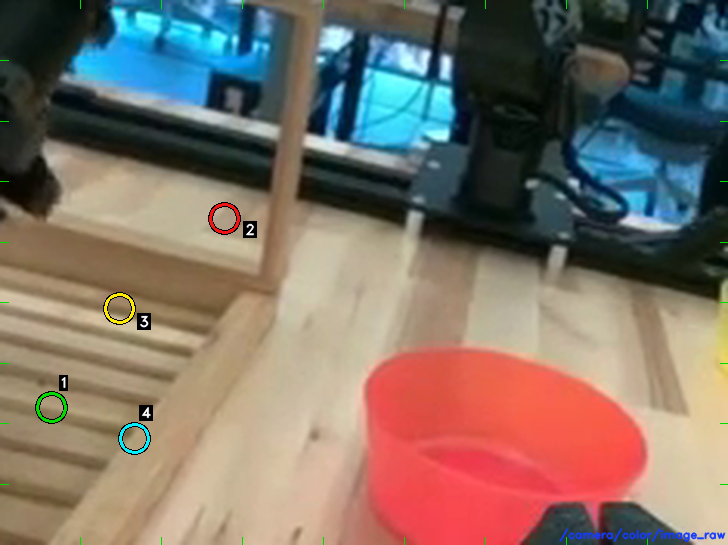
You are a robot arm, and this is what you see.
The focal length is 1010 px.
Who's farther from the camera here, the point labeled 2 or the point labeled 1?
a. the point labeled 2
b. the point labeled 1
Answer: a. the point labeled 2
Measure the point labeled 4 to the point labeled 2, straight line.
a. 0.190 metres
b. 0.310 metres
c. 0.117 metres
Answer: b. 0.310 metres
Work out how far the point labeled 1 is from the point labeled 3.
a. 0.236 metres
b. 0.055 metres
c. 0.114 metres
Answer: c. 0.114 metres
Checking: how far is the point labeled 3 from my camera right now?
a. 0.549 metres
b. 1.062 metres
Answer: a. 0.549 metres
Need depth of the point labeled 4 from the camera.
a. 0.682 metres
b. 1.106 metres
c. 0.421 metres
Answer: c. 0.421 metres
